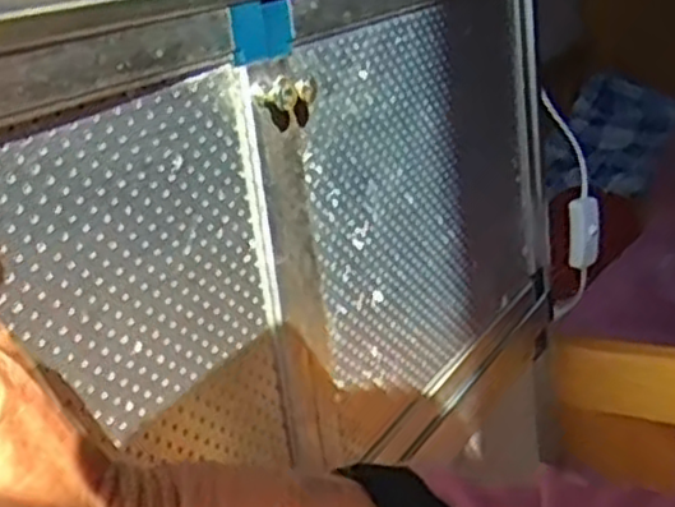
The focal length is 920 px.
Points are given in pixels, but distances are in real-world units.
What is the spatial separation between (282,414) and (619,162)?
1870mm

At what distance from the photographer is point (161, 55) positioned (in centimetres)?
34.5

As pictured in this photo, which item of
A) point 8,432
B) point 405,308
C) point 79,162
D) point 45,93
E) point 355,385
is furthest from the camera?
point 405,308

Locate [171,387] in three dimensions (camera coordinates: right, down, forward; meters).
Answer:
(-0.068, 0.055, 0.375)

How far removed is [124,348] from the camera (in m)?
0.353

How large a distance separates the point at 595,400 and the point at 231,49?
52.5 centimetres

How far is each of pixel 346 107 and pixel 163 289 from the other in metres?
0.159

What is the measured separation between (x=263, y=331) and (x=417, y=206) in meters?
0.175

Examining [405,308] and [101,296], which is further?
[405,308]

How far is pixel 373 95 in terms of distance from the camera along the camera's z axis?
0.500 metres

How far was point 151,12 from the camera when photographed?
334mm

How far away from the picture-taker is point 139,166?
0.353 meters

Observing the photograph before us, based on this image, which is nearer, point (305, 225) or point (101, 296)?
point (101, 296)

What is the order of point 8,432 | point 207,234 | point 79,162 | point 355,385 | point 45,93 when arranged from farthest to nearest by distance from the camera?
1. point 355,385
2. point 207,234
3. point 79,162
4. point 45,93
5. point 8,432

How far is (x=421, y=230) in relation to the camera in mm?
567

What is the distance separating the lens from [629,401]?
0.770 m

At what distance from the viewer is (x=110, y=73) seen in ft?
1.060

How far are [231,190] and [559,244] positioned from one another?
43.8 centimetres

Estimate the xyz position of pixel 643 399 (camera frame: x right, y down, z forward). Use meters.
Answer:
(0.253, 0.120, 0.764)

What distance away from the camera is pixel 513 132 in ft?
2.237

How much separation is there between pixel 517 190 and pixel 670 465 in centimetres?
28.1

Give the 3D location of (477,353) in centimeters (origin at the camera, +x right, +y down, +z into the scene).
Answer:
(9.9, 7.0, 65.2)

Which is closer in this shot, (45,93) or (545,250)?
(45,93)
